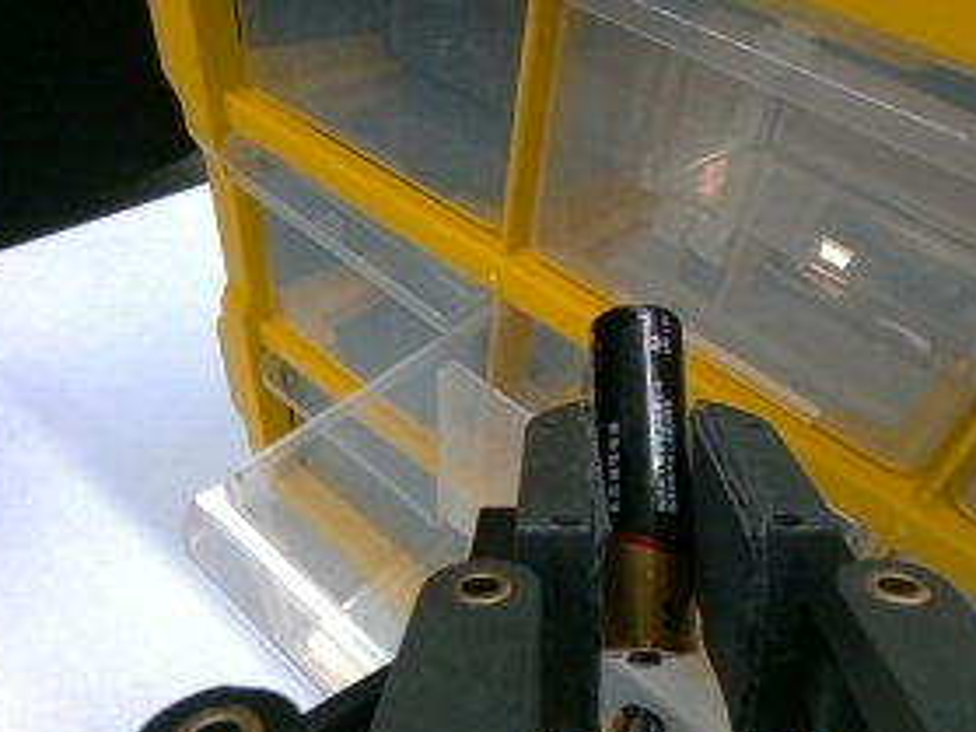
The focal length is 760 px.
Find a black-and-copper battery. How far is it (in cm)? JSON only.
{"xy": [634, 330], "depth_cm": 10.5}
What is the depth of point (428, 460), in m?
0.223
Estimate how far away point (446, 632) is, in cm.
6.4
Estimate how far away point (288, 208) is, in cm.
24.6
